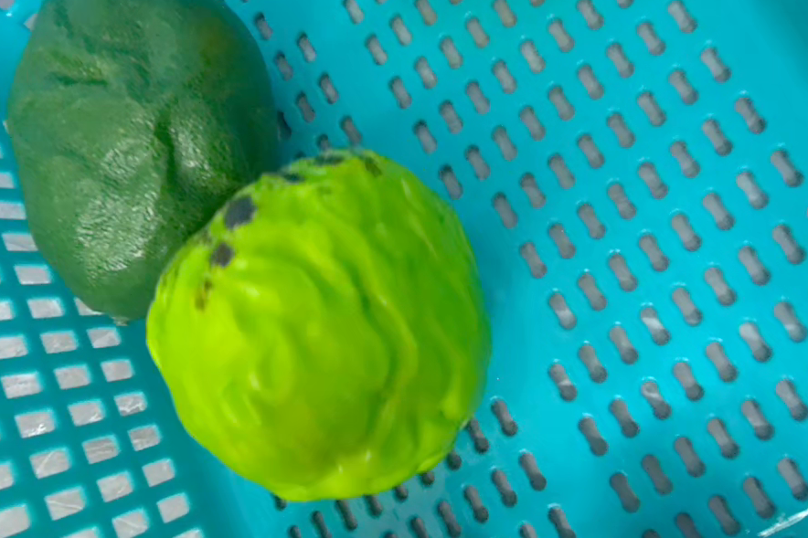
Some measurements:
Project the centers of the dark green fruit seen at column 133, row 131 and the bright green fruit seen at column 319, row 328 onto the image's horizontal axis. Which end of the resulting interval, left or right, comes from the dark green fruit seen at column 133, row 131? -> left
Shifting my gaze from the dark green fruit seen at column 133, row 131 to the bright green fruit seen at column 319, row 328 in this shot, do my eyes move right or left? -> right
